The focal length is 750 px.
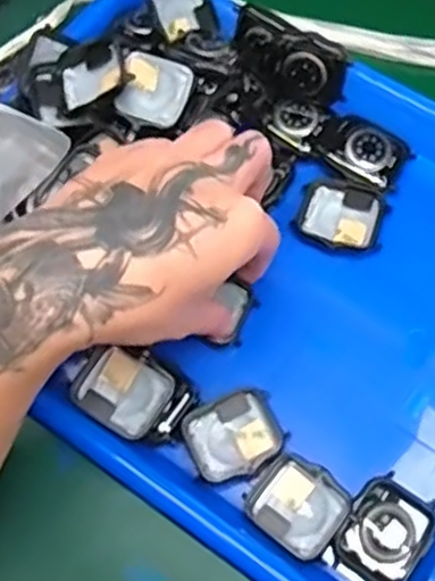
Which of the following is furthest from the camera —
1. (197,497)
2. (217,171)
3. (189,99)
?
(189,99)

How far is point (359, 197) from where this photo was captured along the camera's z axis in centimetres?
40.3

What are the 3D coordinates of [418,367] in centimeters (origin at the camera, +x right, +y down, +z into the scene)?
(10.0, 3.8, 37.1)

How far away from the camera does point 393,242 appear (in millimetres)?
393

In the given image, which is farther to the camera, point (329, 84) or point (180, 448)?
point (329, 84)

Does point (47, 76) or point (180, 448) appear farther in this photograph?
point (47, 76)

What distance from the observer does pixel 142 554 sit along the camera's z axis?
1.185 ft

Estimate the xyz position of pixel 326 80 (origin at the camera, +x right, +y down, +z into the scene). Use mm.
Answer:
(59, -114, 405)

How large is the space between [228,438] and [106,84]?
0.195 meters

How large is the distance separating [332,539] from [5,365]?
6.50 inches

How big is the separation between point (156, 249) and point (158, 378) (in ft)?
0.319

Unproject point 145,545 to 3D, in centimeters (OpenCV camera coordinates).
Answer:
(-3.4, 12.1, 36.3)

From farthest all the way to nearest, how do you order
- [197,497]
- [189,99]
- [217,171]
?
[189,99], [197,497], [217,171]

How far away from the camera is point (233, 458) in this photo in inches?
14.18

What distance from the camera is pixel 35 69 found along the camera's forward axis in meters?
0.414

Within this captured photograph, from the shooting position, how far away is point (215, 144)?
0.334 m

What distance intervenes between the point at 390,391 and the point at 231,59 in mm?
195

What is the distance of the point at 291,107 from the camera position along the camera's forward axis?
420mm

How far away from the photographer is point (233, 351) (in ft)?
1.245

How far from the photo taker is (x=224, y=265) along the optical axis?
1.011 feet

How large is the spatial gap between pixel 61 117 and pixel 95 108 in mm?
20

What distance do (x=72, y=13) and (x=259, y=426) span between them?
0.881 ft
